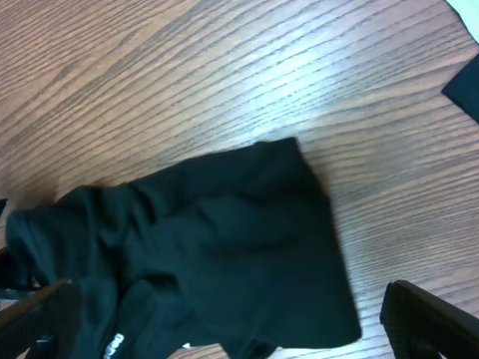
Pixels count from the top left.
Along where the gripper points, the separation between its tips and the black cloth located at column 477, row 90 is 0.17 m.
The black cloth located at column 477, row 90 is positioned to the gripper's right.
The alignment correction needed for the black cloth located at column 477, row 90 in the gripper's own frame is 0.18 m right and 0.03 m up.
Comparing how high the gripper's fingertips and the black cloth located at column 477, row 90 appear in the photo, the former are lower.
